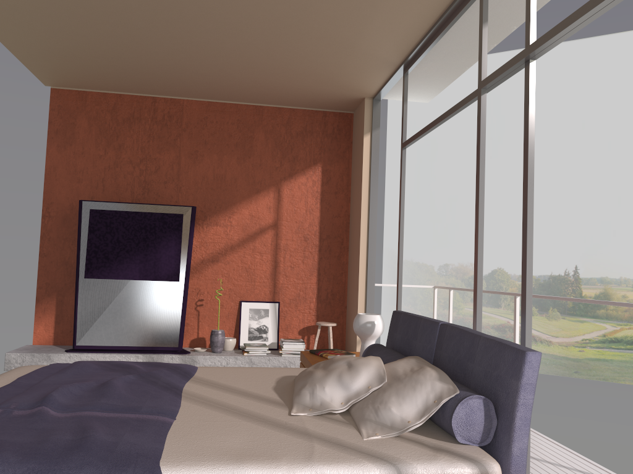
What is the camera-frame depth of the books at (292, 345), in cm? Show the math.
Edges: (279, 344), (305, 344)
Actual size parallel to the image plane ≈ 28.3 cm
Size in pixels = 305 - 279 = 26 px
Focal length ≈ 550 px
Depth = focal length × actual size / size in pixels = 550 × 28.3 / 26 = 598.7 cm
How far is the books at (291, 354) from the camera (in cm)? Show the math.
Edges: (281, 355), (300, 354)
Actual size parallel to the image plane ≈ 21.3 cm
Size in pixels = √((300 - 281)² + (355 - 354)²) = 19 px
Depth = focal length × actual size / size in pixels = 550 × 21.3 / 19 = 616.6 cm
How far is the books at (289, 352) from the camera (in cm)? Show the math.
Edges: (279, 351), (300, 352)
Actual size parallel to the image plane ≈ 23.5 cm
Size in pixels = √((300 - 279)² + (352 - 351)²) = 21 px
Depth = focal length × actual size / size in pixels = 550 × 23.5 / 21 = 615.5 cm
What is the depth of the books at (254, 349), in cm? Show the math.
Edges: (244, 349), (268, 350)
Actual size parallel to the image plane ≈ 26.0 cm
Size in pixels = √((268 - 244)² + (350 - 349)²) = 24 px
Depth = focal length × actual size / size in pixels = 550 × 26.0 / 24 = 595.8 cm
